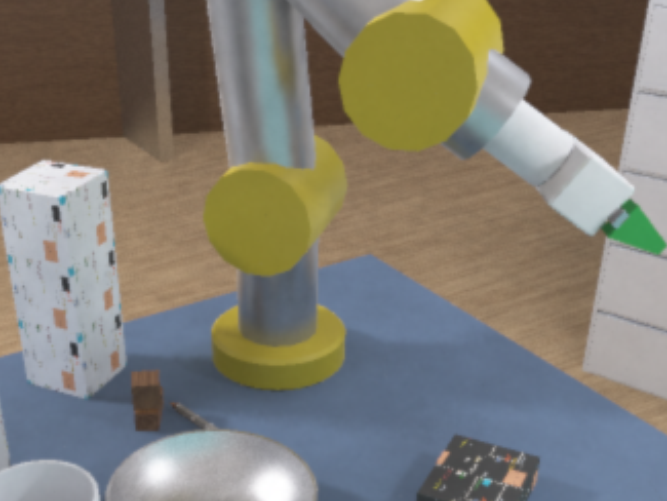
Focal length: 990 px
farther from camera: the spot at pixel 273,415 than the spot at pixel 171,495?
Yes

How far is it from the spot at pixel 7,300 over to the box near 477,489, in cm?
Around 226.0 cm

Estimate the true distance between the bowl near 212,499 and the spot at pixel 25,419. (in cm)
Around 21.8 cm

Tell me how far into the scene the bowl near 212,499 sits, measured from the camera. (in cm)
Around 78.0 cm

